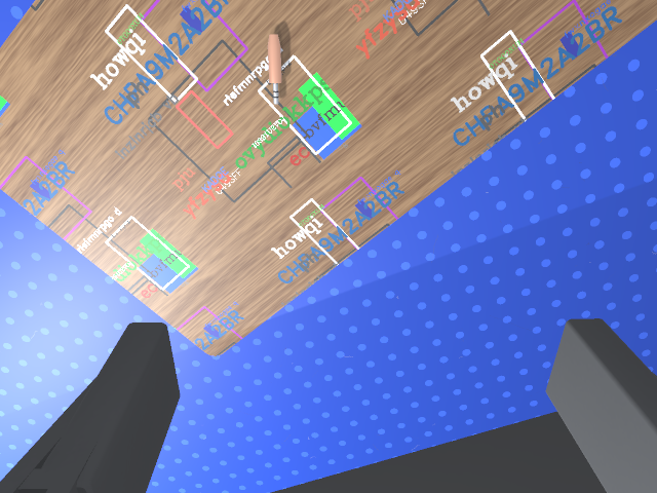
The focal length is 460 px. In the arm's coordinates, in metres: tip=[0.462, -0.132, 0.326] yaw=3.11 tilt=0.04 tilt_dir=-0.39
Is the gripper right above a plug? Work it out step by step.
Plug: pixel (274, 64)
Where the gripper would land: (343, 119)
Gap right in the image ≈ -0.047 m
Gap up in the image ≈ 0.038 m
Image right, in the arm's axes = (cos(yaw), sin(yaw)) = (cos(3.11), sin(3.11)) = (-1.000, 0.032)
Image up, in the arm's axes = (-sin(yaw), cos(yaw)) = (-0.032, -1.000)
Move = gap right · image right + gap up · image up = -0.047 · (-1.000, 0.032) + 0.038 · (-0.032, -1.000) = (0.046, -0.040) m
New position = tip + move = (0.462, -0.132) + (0.046, -0.040) = (0.508, -0.172) m
Length of the move = √(0.046² + (-0.040)²) = 0.061 m
Lined up (within 0.02 m)? 0.061 ≥ 0.02, so no
